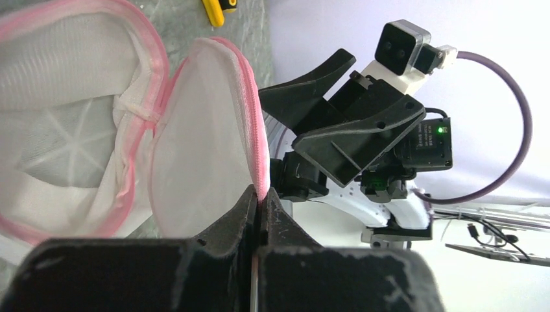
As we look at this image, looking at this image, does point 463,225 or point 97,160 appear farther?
point 463,225

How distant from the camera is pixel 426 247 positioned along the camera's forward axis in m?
0.86

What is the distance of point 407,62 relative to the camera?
0.27 metres

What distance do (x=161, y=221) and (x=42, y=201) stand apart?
8.1 cm

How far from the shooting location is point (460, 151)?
0.69 metres

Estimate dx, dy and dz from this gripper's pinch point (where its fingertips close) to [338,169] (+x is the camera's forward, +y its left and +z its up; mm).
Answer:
(103, -64, 6)

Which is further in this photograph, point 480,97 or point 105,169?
point 480,97

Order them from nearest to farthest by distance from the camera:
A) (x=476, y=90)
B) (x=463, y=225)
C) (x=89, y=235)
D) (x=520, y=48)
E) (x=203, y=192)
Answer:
(x=203, y=192), (x=89, y=235), (x=520, y=48), (x=476, y=90), (x=463, y=225)

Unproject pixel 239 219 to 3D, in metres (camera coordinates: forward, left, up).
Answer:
(0.095, 0.012, -0.021)

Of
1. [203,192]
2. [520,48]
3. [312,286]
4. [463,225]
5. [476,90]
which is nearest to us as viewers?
[312,286]

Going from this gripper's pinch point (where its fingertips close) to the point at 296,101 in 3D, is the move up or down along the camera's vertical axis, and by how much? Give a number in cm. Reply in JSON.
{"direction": "up", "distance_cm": 7.3}

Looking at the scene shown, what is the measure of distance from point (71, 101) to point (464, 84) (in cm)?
71.1

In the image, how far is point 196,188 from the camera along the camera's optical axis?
206mm

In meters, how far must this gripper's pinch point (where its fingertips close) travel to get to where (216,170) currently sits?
0.05

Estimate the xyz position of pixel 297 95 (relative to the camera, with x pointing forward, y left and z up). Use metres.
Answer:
(0.276, -0.023, 0.061)

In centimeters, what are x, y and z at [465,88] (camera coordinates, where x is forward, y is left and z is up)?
(61.5, -42.4, 15.4)

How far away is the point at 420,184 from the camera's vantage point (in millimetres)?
768

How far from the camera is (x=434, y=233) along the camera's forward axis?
814 mm

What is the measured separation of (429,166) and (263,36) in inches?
16.34

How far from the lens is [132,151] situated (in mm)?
255

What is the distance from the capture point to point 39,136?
0.624 feet

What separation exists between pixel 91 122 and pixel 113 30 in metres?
0.08

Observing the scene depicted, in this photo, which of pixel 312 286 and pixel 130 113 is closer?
pixel 312 286

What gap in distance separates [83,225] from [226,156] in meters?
0.14

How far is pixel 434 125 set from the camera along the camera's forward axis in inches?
12.26

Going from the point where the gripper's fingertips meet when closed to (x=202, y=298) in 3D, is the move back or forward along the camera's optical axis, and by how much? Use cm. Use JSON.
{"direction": "back", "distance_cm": 10.9}

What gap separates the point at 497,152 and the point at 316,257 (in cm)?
82.8
